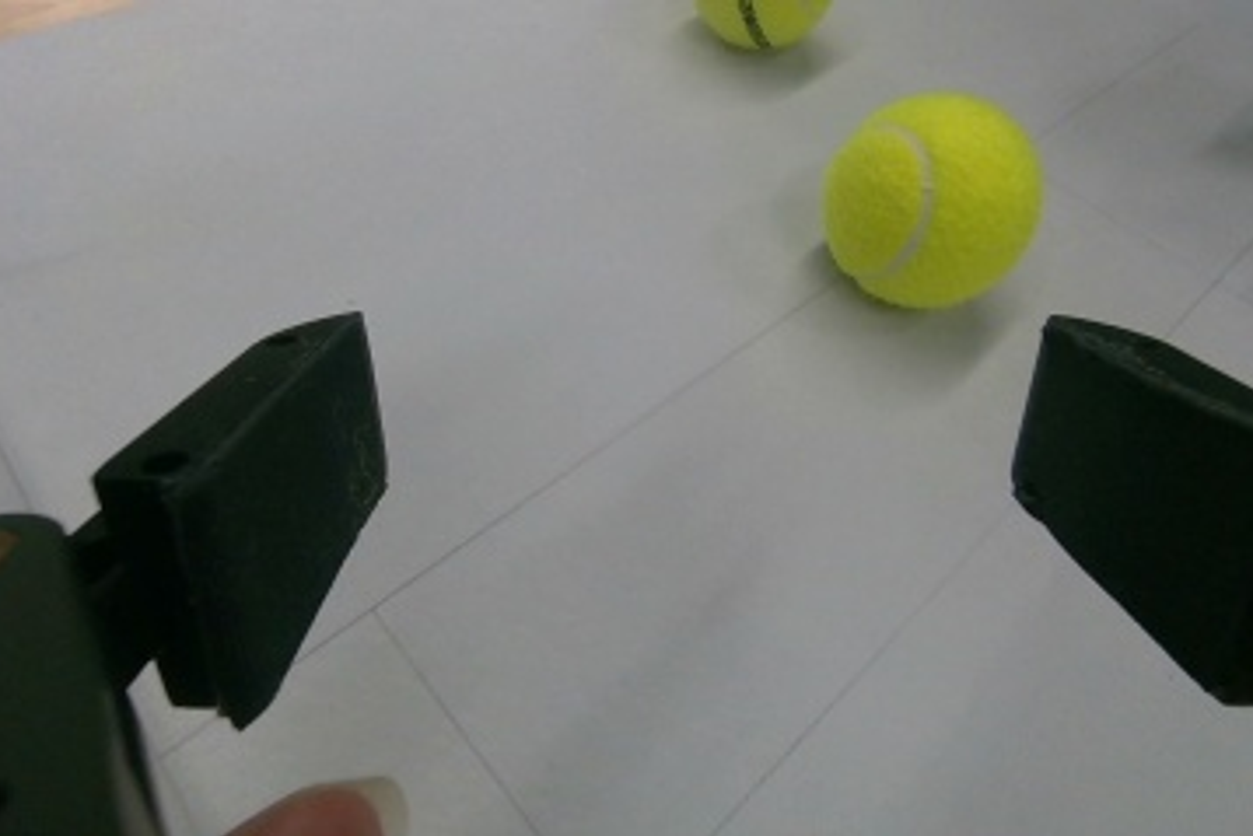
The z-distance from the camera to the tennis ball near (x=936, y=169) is 21 cm.
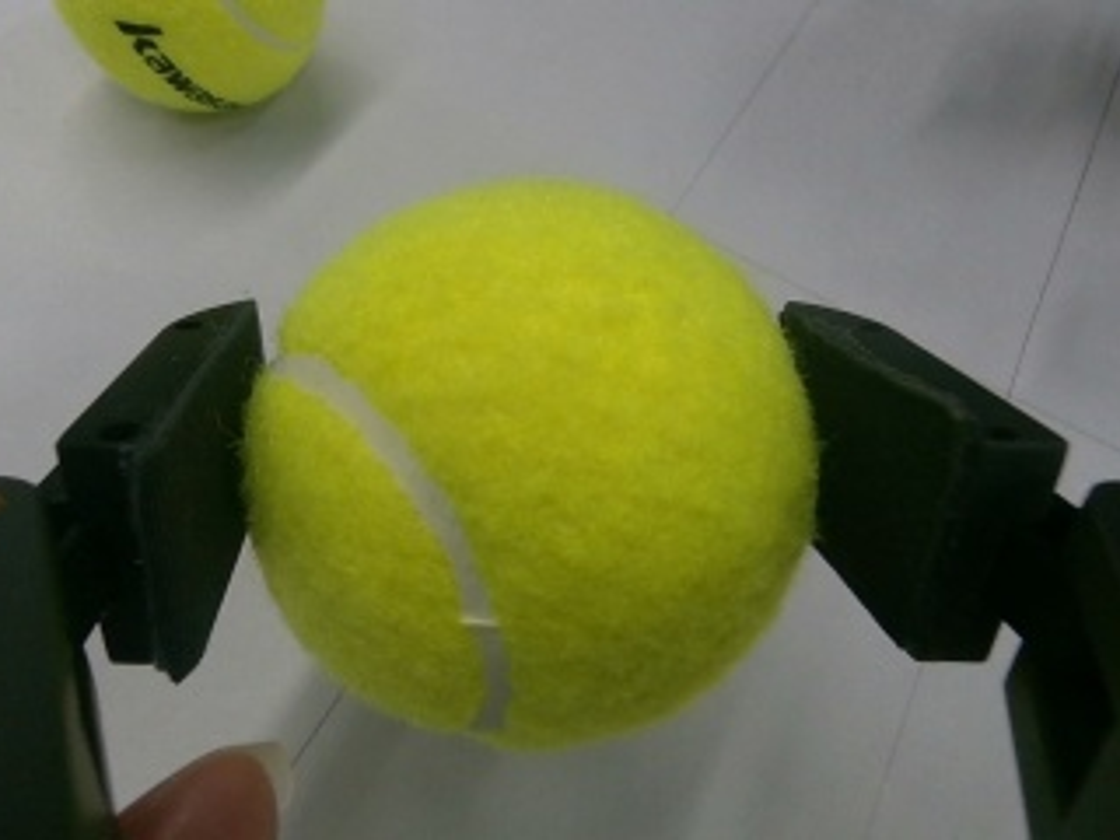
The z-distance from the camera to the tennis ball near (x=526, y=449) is 8 cm.
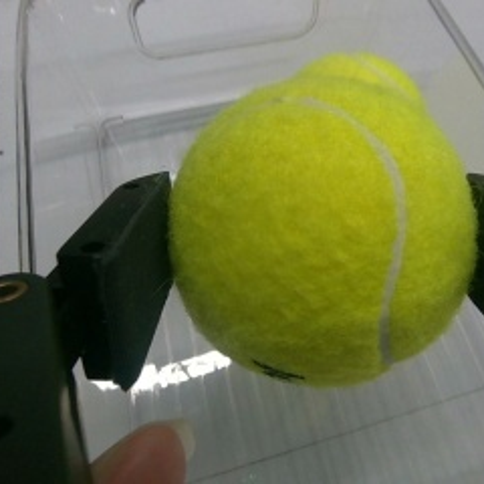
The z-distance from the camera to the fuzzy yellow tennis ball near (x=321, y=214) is 8 cm.
